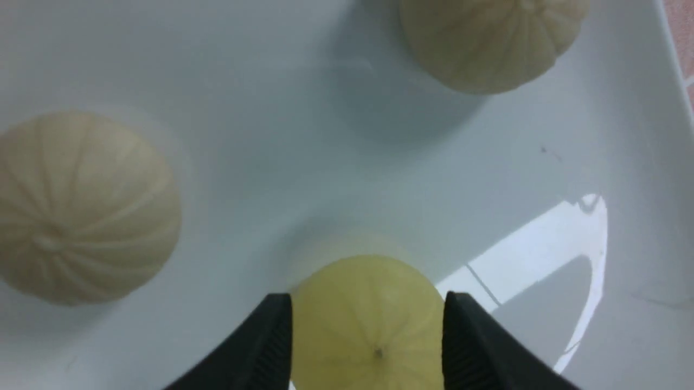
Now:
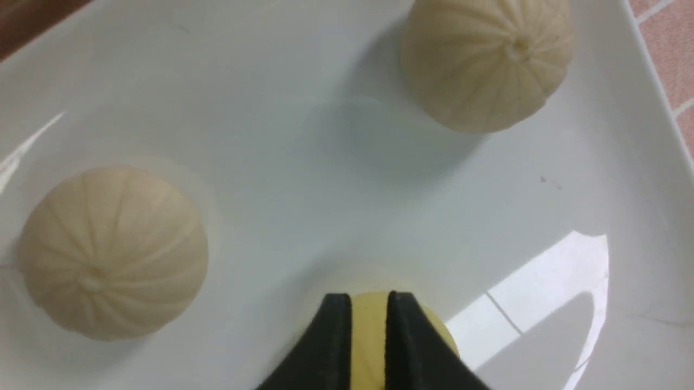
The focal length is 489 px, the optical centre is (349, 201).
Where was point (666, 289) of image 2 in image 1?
[661, 267]
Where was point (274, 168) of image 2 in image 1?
[257, 124]
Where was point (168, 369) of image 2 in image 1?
[137, 336]
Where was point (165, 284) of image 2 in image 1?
[131, 246]
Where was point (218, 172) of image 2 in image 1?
[194, 126]
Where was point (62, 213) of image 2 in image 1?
[14, 163]
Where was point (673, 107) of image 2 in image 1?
[684, 76]
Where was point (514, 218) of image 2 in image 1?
[511, 188]
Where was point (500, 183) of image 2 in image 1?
[498, 150]
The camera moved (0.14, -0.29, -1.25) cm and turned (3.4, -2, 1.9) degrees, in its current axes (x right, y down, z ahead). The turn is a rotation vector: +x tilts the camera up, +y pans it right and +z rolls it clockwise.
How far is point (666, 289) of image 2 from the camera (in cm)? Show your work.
Match in image 1: (661, 267)
Lens distortion: small
Corrected for the turn = (661, 267) rotated by (-3.4, 2, -1.9) degrees = (691, 288)
Shift in x = 691 − 666 = 25 px
Pixels from centre = 691 − 349 = 342 px
Depth = (focal length × move right − pixels from centre × move ahead) / shift = (489 × 0.14 − 342 × (-1.25)) / 25 = (68.46 − (-427.5)) / 25 = 495.96 / 25 = 19.8 cm
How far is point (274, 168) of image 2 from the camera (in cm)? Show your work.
Match in image 1: (257, 124)
Lens distortion: small
Corrected for the turn = (257, 124) rotated by (-3.4, 2, -1.9) degrees = (273, 157)
Shift in y = 157 − 168 = -11 px
Pixels from centre = 157 − 201 = -44 px
Depth = (focal length × move down − pixels from centre × move ahead) / shift = (489 × (-0.29) − (-44) × (-1.25)) / (-11) = (-141.81 − 55) / (-11) = -196.81 / (-11) = 17.9 cm
